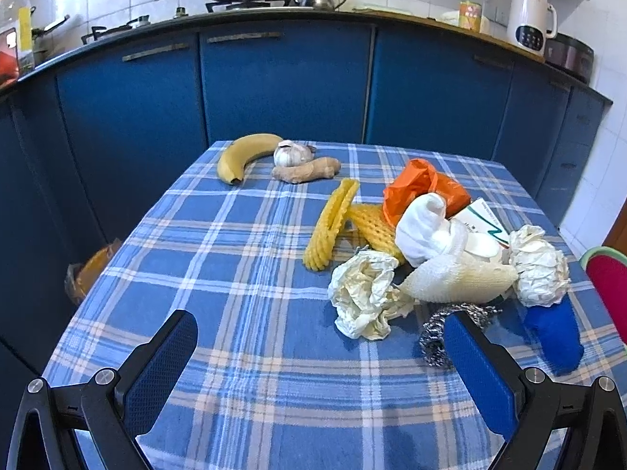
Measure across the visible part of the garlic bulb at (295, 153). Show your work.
True size ≈ 5.6 cm
Opposite edges: (273, 153), (314, 153)
Size in the image = 314 - 273 = 41 px
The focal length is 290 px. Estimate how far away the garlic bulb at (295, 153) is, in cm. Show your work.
Depth = focal length * true size / size in the image = 290 * 5.6 / 41 = 39.6 cm
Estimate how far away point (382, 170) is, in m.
0.415
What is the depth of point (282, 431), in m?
0.146
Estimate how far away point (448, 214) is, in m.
0.246
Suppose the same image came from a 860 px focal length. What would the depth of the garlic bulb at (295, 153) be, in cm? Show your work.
Depth = focal length * true size / size in the image = 860 * 5.6 / 41 = 117.5 cm
